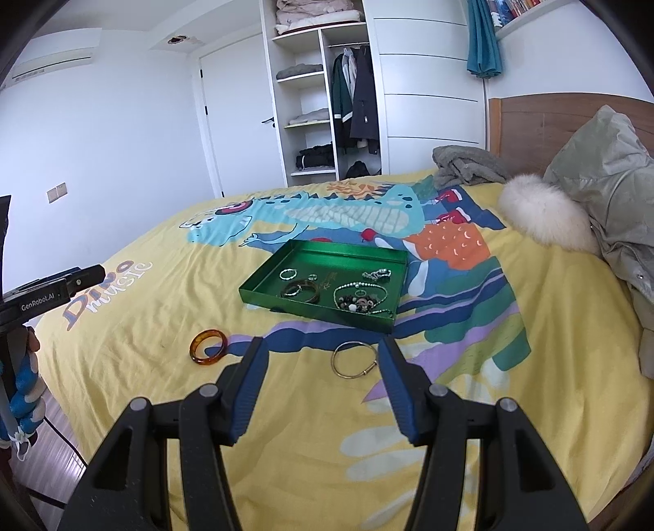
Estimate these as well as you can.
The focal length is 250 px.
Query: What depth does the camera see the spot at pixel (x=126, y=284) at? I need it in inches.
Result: 24.5 inches
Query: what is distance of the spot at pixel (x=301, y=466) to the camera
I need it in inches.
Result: 8.9 inches
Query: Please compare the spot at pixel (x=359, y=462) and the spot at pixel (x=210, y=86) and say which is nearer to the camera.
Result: the spot at pixel (x=359, y=462)
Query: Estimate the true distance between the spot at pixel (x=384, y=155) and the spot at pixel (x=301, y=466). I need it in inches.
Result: 66.6 inches
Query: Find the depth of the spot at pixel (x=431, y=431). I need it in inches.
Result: 2.4 inches
